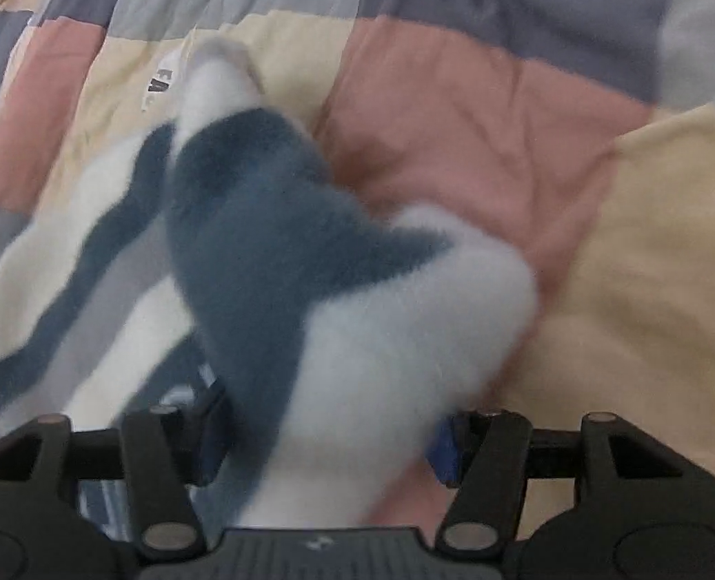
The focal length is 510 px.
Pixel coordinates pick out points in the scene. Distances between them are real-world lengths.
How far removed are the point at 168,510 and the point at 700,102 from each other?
152 mm

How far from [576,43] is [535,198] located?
0.055m

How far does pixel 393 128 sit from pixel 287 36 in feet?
0.347

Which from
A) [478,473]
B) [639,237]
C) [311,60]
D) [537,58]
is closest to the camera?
[478,473]

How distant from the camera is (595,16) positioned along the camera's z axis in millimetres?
135

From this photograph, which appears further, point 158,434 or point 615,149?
point 615,149

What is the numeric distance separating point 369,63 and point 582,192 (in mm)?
109

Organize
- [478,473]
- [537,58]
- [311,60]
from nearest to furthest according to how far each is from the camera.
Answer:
[478,473], [537,58], [311,60]

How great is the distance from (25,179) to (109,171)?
444 millimetres

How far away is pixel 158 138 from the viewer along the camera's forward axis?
16.9cm

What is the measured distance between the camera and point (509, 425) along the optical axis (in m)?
0.090

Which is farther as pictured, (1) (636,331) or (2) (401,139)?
(2) (401,139)

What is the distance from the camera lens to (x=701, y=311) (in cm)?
10.4

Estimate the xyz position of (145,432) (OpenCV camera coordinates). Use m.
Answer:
(-0.037, 0.026, 0.083)

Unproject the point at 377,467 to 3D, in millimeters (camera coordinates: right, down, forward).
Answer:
(5, 41, 114)

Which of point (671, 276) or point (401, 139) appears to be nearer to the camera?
point (671, 276)

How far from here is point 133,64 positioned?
40.8 cm

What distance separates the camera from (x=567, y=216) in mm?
136

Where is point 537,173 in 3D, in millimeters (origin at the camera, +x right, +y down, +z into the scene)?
(55, -34, 146)

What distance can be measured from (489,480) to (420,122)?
0.136 metres

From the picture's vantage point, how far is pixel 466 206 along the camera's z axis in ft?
0.518

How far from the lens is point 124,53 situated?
420 mm

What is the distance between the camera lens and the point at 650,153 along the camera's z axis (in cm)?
12.1
